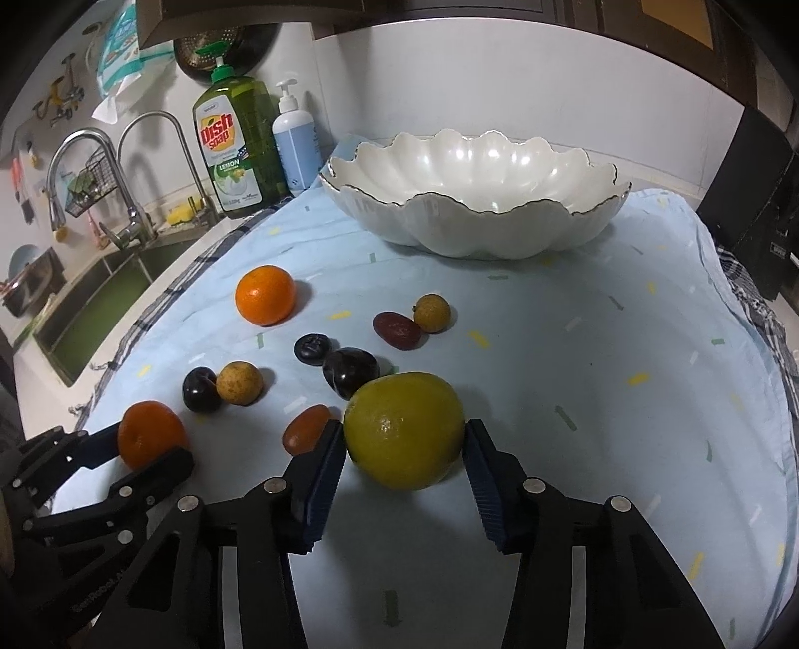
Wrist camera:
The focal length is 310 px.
Query: Quick check: width of the green fruit seen at [403, 422]?
A: 4cm B: 3cm
Result: A: 4cm
Query: I'd like the distance from the camera to the dish soap bottle seen at [234, 113].
A: 27cm B: 45cm C: 73cm D: 120cm
Result: A: 27cm
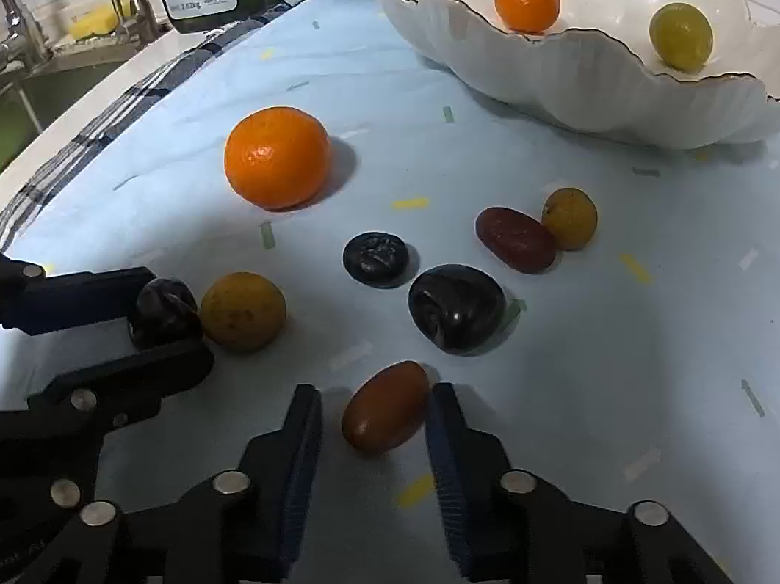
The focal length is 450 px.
Query: Quick check: width of the reddish-brown oval fruit seen at [385, 413]?
A: 3cm B: 2cm
Result: B: 2cm
Query: I'd like the distance from the camera to the orange fruit seen at [278, 152].
A: 17cm B: 83cm C: 49cm D: 29cm
Result: A: 17cm
